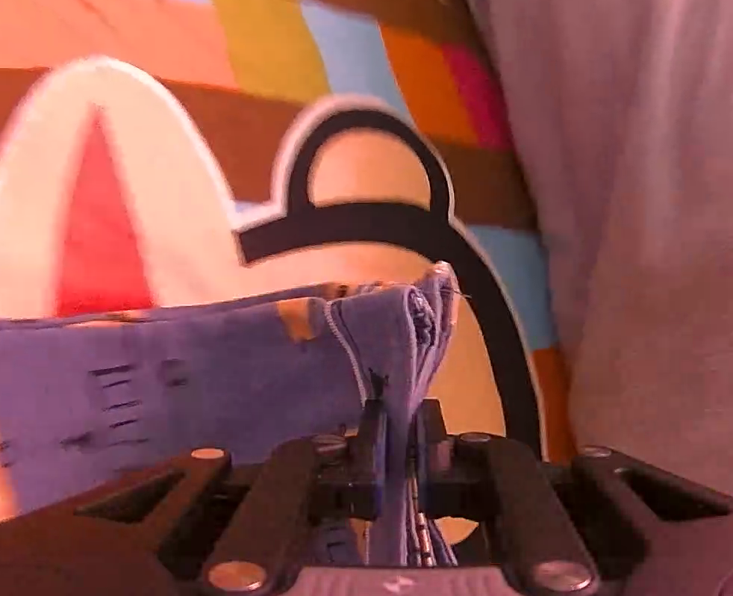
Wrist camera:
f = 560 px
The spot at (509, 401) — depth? 33.2 cm
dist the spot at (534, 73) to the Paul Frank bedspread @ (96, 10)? 29.9 cm
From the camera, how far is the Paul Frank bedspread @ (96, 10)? 23.5 cm
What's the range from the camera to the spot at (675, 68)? 25.7 cm
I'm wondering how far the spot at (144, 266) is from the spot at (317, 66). 16.3 cm
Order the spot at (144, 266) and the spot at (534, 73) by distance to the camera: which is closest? the spot at (144, 266)
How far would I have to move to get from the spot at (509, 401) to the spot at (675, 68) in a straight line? 22.4 cm
